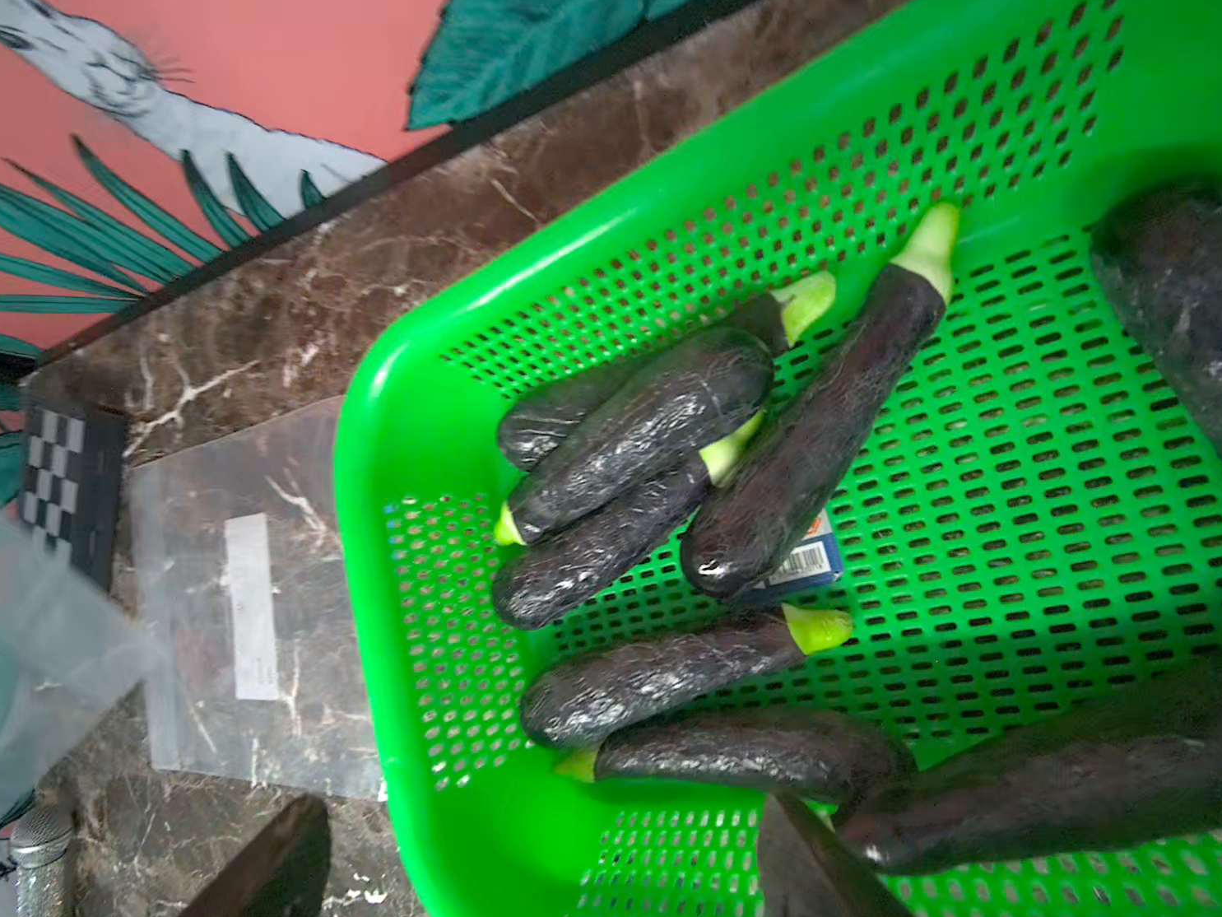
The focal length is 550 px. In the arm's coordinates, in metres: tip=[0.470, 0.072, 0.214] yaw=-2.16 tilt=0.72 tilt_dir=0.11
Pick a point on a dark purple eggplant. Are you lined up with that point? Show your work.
Dark purple eggplant: pixel (614, 688)
Going straight down, the gripper lands at: (727, 656)
Error right in the picture ≈ -0.050 m
Error up in the picture ≈ -0.017 m
Picture right, in the arm's axes = (cos(yaw), sin(yaw)) = (cos(-2.16), sin(-2.16)) = (-0.556, -0.831)
Picture up, in the arm's axes = (-sin(yaw), cos(yaw)) = (0.831, -0.556)
Move = error right * picture right + error up * picture up = -0.050 * (-0.556, -0.831) + (-0.017) * (0.831, -0.556) = (0.014, 0.051) m
New position = tip + move = (0.470, 0.072) + (0.014, 0.051) = (0.484, 0.123) m
Length of the move = sqrt(0.014^2 + 0.051^2) = 0.053 m
Lined up (within 0.02 m)? 0.053 >= 0.02, so no
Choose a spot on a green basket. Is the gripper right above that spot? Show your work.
Green basket: pixel (1036, 509)
Going straight down, the gripper lands at: (727, 656)
Error right in the picture ≈ 0.109 m
Error up in the picture ≈ 0.058 m
Picture right, in the arm's axes = (cos(yaw), sin(yaw)) = (cos(-2.16), sin(-2.16)) = (-0.556, -0.831)
Picture up, in the arm's axes = (-sin(yaw), cos(yaw)) = (0.831, -0.556)
Move = error right * picture right + error up * picture up = 0.109 * (-0.556, -0.831) + 0.058 * (0.831, -0.556) = (-0.012, -0.123) m
New position = tip + move = (0.470, 0.072) + (-0.012, -0.123) = (0.458, -0.051) m
Length of the move = sqrt((-0.012)^2 + (-0.123)^2) = 0.124 m
Lined up (within 0.02 m)? 0.124 >= 0.02, so no
